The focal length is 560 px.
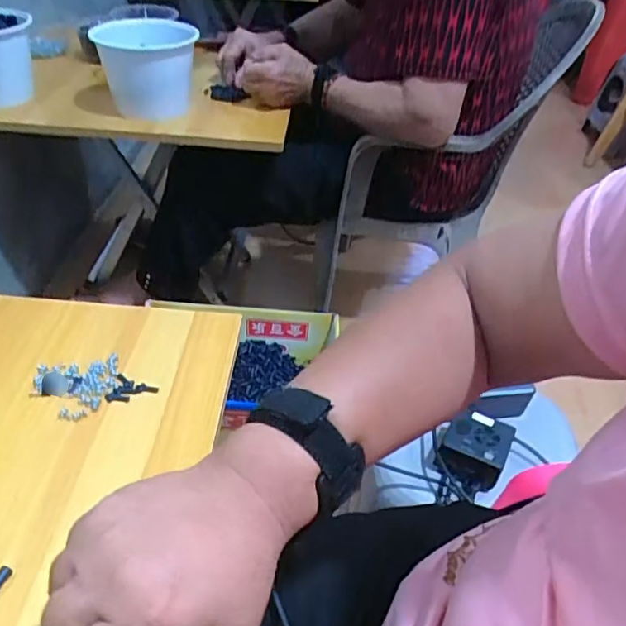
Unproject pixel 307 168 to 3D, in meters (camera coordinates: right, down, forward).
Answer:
(-0.014, -0.257, 1.061)

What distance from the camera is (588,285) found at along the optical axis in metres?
0.264

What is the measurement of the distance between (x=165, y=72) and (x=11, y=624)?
2.713ft

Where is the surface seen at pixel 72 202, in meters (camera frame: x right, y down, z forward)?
(-0.589, -0.264, 1.371)

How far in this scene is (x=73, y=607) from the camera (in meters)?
0.208

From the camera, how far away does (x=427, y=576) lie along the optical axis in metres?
0.351

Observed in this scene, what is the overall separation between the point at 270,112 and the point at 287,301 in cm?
68.4

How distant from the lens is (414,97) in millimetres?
890

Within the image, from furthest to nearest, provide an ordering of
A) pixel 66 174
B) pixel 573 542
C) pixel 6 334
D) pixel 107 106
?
pixel 66 174 → pixel 107 106 → pixel 6 334 → pixel 573 542

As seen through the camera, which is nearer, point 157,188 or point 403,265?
point 157,188

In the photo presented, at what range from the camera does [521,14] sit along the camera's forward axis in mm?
936

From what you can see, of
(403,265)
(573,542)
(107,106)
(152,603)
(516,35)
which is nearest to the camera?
(152,603)

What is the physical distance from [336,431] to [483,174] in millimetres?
911

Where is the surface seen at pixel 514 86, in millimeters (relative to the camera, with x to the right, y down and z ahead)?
(337, -375, 1026)

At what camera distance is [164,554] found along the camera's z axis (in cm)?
21.4

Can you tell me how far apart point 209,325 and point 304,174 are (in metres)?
0.595

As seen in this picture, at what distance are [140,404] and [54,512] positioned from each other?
0.118m

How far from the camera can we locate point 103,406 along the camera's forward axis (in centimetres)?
45.6

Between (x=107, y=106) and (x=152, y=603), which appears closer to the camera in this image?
(x=152, y=603)

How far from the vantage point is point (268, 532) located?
0.827 ft

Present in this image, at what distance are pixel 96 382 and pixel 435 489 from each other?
0.402 metres

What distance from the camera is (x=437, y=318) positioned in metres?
0.310

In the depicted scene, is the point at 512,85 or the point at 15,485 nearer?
the point at 15,485
